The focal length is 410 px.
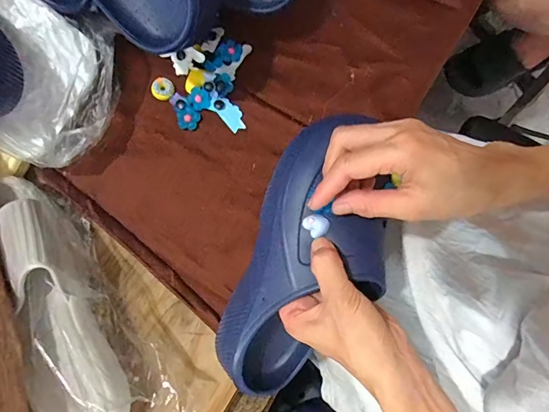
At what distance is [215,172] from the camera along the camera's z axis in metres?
0.43

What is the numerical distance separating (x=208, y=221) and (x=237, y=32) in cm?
21.1

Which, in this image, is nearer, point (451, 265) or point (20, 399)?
point (20, 399)

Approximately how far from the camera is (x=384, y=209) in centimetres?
29.1

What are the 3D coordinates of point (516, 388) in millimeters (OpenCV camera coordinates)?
(166, 125, 278)

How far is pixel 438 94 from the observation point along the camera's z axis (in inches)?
42.51

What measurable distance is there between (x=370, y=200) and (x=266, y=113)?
190 millimetres

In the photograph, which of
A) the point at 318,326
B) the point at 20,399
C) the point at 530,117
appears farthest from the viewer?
the point at 530,117

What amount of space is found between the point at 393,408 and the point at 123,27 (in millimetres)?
358

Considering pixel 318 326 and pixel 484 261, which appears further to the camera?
pixel 484 261

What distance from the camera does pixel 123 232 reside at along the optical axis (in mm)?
425

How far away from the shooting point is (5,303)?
340mm

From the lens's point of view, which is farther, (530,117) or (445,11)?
(530,117)

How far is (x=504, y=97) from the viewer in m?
1.05

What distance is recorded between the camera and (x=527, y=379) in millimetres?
273

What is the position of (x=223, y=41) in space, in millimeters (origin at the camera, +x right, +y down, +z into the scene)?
(-55, -177, 436)

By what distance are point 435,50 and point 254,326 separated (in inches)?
13.13

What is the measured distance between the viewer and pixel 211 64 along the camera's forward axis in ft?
1.43

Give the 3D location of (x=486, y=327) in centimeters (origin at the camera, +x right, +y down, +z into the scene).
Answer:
(19.4, 11.2, 37.1)

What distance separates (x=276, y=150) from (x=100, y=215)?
198 millimetres

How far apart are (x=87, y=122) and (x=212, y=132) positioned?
125 mm

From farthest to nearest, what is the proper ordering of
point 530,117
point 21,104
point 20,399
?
point 530,117
point 21,104
point 20,399

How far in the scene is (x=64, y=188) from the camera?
439mm
